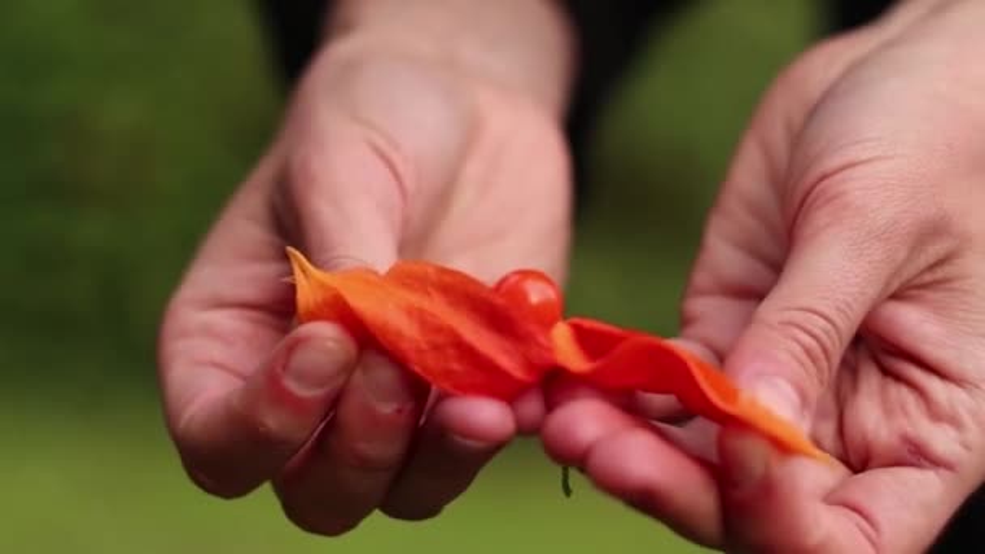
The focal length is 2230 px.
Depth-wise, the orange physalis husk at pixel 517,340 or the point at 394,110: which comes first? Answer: The orange physalis husk at pixel 517,340.
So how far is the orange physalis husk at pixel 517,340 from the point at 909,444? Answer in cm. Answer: About 8.9 cm.
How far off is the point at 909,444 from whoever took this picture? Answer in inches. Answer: About 17.7 in.
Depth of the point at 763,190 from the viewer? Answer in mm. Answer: About 498 mm.
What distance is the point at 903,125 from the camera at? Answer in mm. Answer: About 465 mm.
